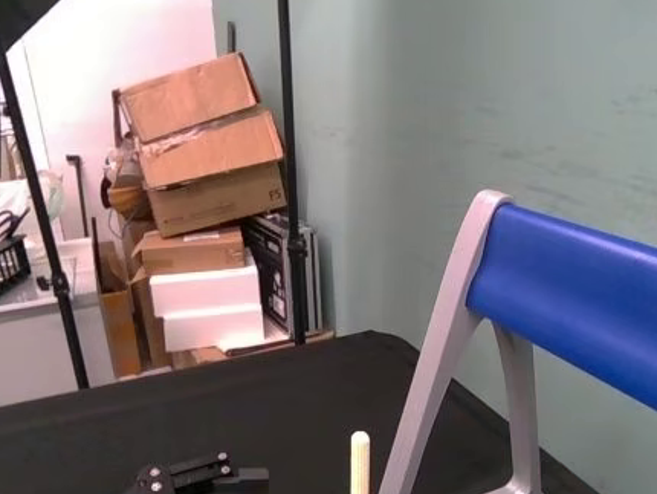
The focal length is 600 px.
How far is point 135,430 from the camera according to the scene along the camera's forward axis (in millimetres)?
608

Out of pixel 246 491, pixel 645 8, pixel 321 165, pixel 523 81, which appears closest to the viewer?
pixel 246 491

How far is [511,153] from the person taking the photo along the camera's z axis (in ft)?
3.16

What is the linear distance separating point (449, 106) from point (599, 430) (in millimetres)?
598

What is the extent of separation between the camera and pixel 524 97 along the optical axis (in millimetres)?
921

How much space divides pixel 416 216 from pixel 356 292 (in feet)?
1.28

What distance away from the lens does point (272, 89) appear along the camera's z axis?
6.413 feet

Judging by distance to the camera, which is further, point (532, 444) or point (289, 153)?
point (289, 153)

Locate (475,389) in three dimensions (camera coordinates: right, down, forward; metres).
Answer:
(0.283, 0.273, 1.136)

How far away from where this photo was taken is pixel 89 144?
244.6cm

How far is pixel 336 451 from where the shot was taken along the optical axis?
567mm

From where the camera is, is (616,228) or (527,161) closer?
(616,228)

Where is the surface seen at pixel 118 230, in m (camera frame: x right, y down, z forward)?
(-0.796, -0.061, 2.286)

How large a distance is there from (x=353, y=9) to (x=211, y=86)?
1.657 feet

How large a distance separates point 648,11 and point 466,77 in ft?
1.16

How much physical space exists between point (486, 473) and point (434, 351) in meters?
0.21

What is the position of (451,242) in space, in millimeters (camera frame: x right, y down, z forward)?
(234, -7, 1152)

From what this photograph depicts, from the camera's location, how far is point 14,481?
536mm

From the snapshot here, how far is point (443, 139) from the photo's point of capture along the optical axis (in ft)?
3.70

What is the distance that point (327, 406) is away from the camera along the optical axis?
64.5cm

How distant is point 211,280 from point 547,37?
1.11 meters

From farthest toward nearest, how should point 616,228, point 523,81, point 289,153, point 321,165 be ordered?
1. point 321,165
2. point 289,153
3. point 523,81
4. point 616,228
